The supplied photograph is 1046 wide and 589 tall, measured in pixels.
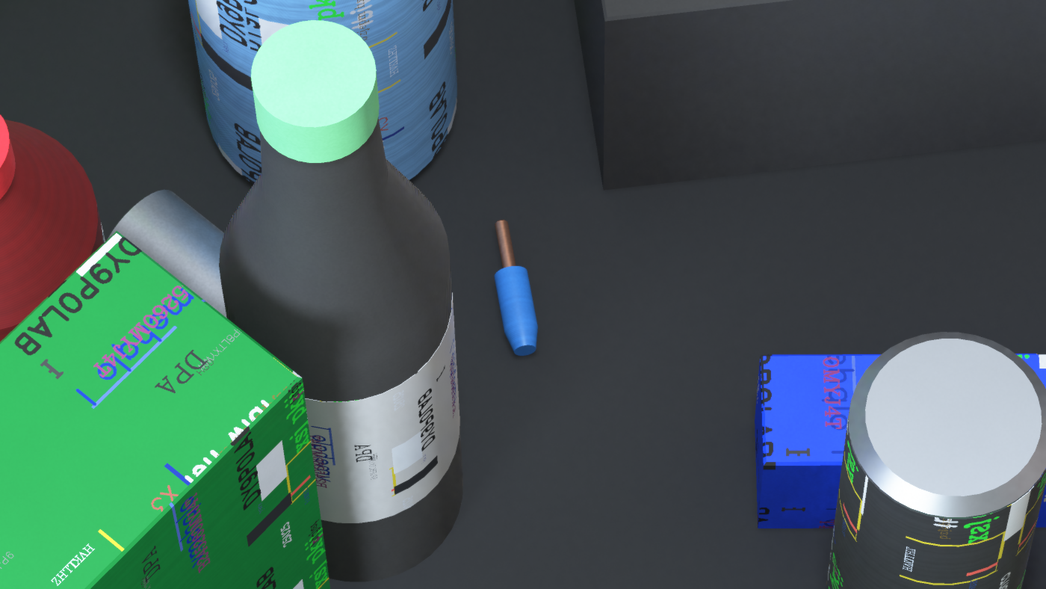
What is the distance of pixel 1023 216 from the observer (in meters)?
1.22

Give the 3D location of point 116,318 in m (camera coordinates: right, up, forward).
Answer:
(-0.102, -0.006, 1.029)

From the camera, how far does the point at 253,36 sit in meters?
1.14

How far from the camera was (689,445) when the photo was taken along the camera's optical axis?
118.9 centimetres

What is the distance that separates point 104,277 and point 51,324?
0.02 metres

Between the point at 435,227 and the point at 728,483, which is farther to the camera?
the point at 728,483

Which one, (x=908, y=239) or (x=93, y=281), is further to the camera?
(x=908, y=239)

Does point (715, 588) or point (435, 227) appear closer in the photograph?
point (435, 227)

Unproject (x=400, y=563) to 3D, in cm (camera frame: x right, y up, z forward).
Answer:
(-3.5, -7.7, 116.5)

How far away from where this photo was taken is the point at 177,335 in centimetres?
102.6

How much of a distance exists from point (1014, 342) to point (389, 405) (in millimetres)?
220

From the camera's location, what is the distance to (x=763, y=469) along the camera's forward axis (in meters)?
1.14

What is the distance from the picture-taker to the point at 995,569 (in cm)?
107.1

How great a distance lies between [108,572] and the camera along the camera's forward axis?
99.8 cm

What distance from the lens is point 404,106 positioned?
118.7 cm

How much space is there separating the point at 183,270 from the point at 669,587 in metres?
0.17

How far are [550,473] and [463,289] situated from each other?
0.07 meters
